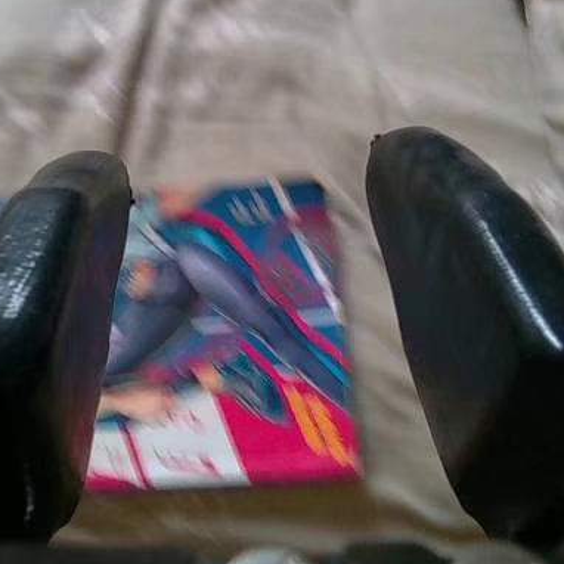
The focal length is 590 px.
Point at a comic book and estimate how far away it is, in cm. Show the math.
Position in the image: (207, 324)
Opposite edges: (207, 190), (223, 484)
Size in the image = √((223 - 207)² + (484 - 190)²) = 294 px
Real size ≈ 14.7 cm
Distance = focal length × real size / size in the image = 590 × 14.7 / 294 = 29.5 cm
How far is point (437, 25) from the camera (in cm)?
37.0
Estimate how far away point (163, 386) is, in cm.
28.5
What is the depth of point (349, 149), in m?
0.34
